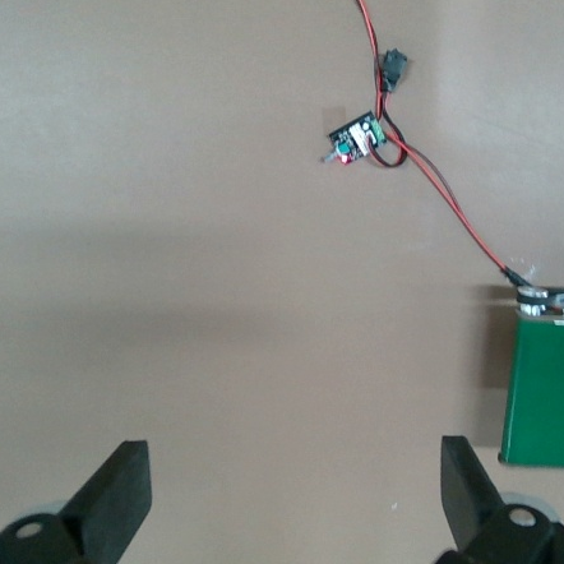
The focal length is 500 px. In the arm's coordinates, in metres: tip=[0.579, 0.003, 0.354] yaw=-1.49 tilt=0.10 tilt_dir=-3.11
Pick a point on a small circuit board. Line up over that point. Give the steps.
Small circuit board: at (360, 135)
Spot straight below the gripper: (321, 257)
Gap right in the picture ≈ 0.043 m
Gap up in the picture ≈ 0.122 m
Picture right, in the arm's axes = (cos(yaw), sin(yaw)) = (cos(-1.49), sin(-1.49)) = (0.081, -0.997)
Picture up, in the arm's axes = (-sin(yaw), cos(yaw)) = (0.997, 0.081)
Move = gap right × picture right + gap up × picture up = 0.043 × (0.081, -0.997) + 0.122 × (0.997, 0.081) = (0.125, -0.033) m
New position = tip + move = (0.579, 0.003) + (0.125, -0.033) = (0.704, -0.030) m
Distance to move = √(0.125² + (-0.033)²) = 0.129 m
Already lined up (within 0.02 m)? 0.129 ≥ 0.02, so no
